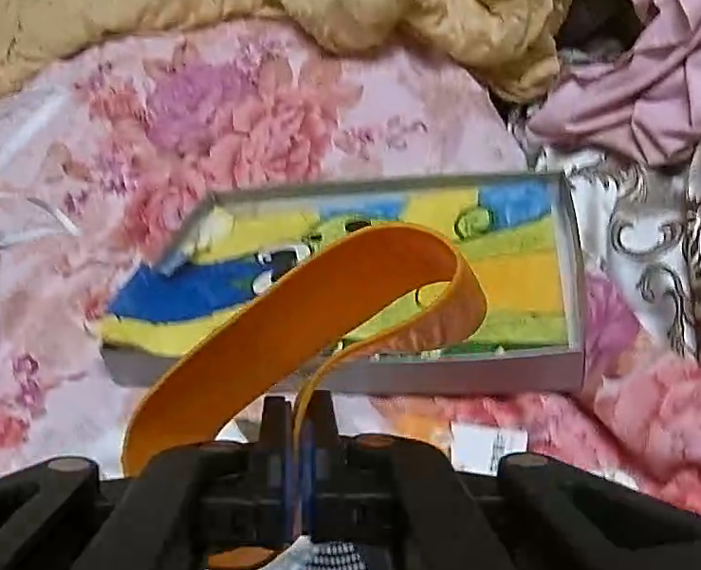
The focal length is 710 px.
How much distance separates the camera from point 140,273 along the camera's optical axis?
58.9cm

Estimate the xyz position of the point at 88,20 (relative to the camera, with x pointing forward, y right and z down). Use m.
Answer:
(0.833, -0.341, -0.347)

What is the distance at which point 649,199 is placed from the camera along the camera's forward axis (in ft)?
1.850

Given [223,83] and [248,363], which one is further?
[223,83]

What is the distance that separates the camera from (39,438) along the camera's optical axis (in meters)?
0.471

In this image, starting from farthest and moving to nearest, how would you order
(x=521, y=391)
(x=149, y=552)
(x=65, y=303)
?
(x=65, y=303) > (x=521, y=391) > (x=149, y=552)

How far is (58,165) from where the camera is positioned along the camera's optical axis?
72.9 centimetres

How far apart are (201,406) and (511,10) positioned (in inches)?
29.16

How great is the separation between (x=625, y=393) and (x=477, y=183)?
292 mm

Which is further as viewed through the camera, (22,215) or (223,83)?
(223,83)

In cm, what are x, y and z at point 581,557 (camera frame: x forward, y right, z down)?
(6.6, 2.4, 2.8)

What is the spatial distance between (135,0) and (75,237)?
360 millimetres

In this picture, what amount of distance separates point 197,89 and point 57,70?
0.209 m

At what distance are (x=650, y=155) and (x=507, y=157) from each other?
0.519ft

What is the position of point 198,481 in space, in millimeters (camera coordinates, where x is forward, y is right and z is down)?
(90, -20, 26)

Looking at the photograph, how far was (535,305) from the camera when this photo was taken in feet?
1.723

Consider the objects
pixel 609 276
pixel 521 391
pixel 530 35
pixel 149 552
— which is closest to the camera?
pixel 149 552

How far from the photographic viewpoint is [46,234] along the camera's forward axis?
65.9 cm

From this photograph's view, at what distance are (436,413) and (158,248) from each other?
36.2 cm

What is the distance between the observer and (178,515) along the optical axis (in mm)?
77

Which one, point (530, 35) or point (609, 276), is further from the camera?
point (530, 35)

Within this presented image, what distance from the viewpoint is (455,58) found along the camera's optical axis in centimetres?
78.4

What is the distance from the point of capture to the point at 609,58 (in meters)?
0.860
